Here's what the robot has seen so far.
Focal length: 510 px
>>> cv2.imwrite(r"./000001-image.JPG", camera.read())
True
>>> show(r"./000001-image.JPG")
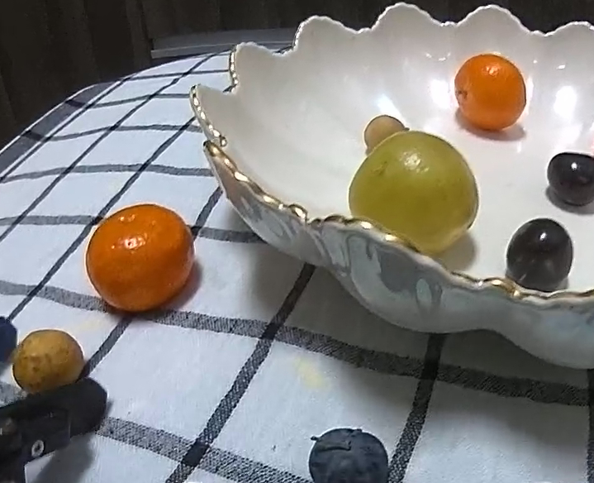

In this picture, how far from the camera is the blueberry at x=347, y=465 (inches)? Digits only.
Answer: 5.0
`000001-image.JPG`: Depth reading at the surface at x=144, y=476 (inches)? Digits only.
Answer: 5.6
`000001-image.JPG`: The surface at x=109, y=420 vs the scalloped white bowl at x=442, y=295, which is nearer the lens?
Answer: scalloped white bowl at x=442, y=295
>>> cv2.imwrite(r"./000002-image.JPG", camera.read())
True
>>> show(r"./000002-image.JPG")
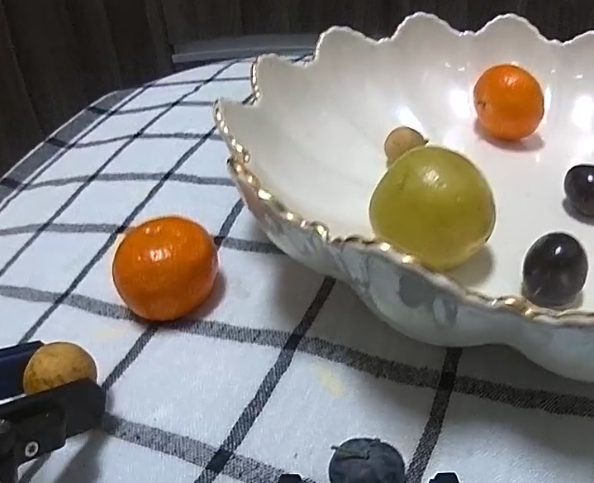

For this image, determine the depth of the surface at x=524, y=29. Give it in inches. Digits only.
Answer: 12.0
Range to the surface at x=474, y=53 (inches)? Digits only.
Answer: 12.3
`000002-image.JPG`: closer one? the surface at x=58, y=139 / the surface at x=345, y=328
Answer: surface at x=345, y=328
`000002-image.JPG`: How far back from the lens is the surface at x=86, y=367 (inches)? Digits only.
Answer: 6.6
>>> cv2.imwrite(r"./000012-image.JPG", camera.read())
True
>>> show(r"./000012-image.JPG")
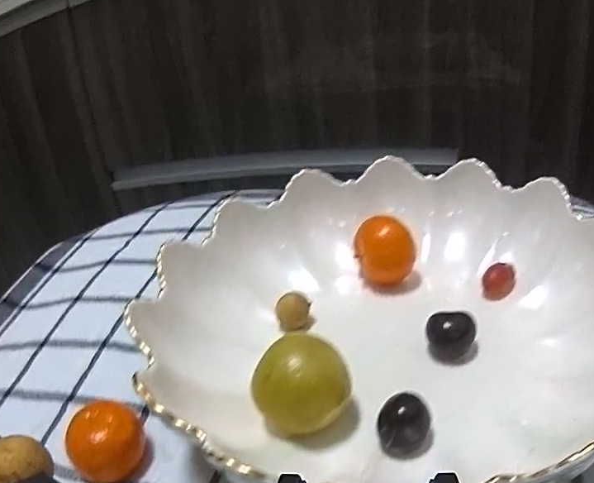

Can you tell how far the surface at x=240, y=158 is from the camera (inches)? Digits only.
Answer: 32.0
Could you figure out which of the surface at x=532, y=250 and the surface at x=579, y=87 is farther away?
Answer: surface at x=579, y=87
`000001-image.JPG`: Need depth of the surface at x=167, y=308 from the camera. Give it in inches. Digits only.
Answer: 8.0
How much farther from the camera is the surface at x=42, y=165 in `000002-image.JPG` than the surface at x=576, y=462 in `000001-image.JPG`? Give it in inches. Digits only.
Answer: 9.1
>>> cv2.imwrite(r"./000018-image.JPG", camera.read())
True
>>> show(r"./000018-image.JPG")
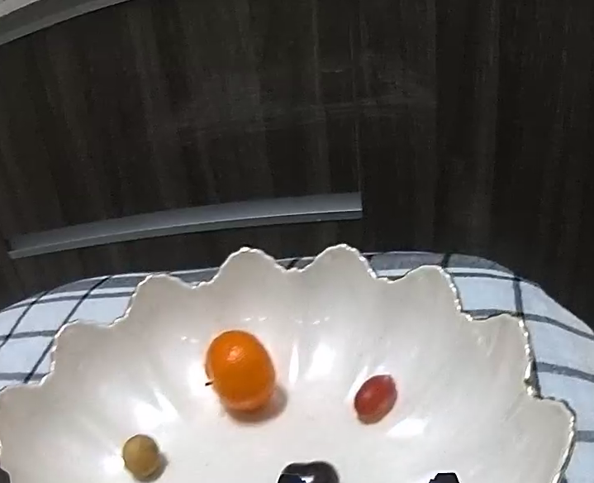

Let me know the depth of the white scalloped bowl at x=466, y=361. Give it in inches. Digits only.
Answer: 9.5
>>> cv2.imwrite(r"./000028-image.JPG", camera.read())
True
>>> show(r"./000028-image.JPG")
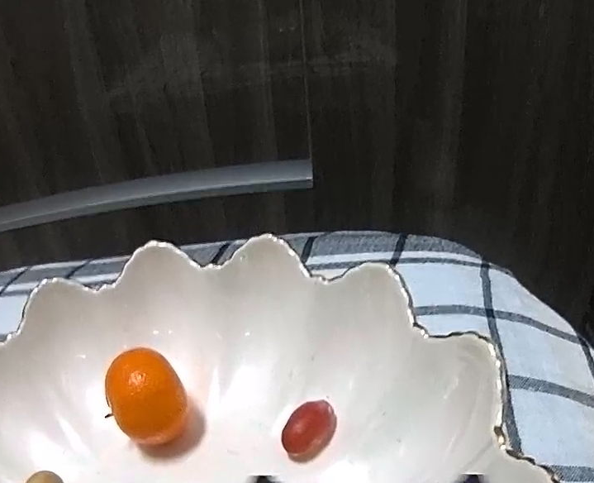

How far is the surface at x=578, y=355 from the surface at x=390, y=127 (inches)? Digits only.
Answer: 15.8
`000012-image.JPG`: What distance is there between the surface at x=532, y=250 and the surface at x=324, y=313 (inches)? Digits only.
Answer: 5.7
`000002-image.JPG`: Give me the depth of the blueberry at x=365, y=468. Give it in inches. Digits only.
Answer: 5.2
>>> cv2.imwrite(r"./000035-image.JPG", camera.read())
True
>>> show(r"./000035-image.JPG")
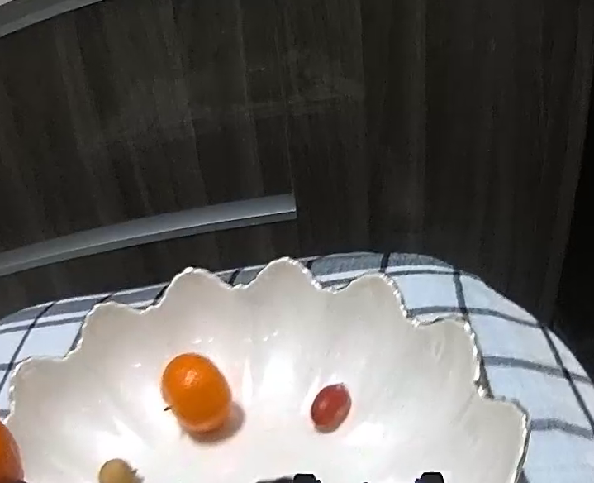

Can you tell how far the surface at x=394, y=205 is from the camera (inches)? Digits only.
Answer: 28.1
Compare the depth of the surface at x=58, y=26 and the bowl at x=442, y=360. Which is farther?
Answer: surface at x=58, y=26
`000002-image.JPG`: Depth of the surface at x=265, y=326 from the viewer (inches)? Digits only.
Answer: 7.9
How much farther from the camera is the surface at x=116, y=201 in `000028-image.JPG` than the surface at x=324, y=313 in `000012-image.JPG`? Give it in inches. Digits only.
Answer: 12.6
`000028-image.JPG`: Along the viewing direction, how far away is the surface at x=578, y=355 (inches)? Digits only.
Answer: 10.0
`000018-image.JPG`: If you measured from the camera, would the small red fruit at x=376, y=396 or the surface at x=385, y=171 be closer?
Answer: small red fruit at x=376, y=396
